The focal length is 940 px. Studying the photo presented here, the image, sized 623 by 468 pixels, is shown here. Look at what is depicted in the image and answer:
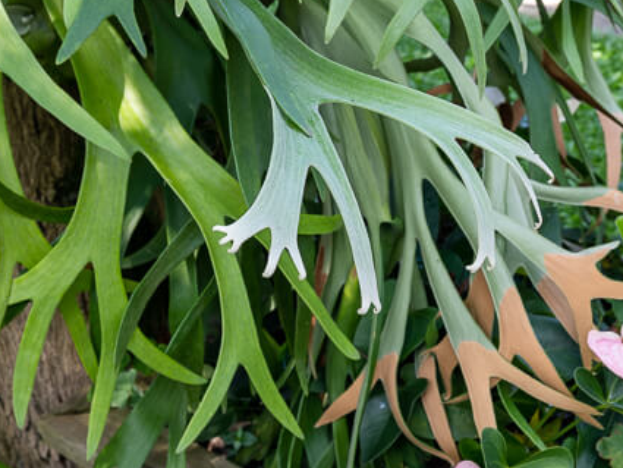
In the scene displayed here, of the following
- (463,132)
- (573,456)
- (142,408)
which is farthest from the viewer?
(142,408)

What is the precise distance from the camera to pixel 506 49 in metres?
1.23

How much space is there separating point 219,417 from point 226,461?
0.09 metres

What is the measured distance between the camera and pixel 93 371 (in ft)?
3.36

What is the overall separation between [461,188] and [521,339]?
0.61 ft

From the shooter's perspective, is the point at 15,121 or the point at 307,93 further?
the point at 15,121

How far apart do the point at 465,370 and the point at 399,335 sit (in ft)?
0.30

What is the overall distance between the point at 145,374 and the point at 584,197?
2.13 feet

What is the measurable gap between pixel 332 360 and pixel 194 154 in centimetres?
29

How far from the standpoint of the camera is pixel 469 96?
98 cm

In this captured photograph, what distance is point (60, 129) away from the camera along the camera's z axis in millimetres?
1229

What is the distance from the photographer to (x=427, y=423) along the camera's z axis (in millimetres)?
1058

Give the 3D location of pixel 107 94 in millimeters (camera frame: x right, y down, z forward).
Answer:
(-202, -139, 934)

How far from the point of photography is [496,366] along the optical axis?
3.13 feet

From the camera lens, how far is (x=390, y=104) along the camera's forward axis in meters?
0.84

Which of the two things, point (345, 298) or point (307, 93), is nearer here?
point (307, 93)

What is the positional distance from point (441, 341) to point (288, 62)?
0.36 metres

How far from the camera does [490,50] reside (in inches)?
49.5

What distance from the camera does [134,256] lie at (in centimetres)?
111

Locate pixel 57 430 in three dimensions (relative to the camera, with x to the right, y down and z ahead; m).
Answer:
(-0.35, 0.27, 1.31)

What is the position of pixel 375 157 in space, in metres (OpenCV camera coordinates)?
(0.07, -0.09, 1.08)

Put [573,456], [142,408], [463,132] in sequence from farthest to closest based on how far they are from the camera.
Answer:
1. [142,408]
2. [573,456]
3. [463,132]
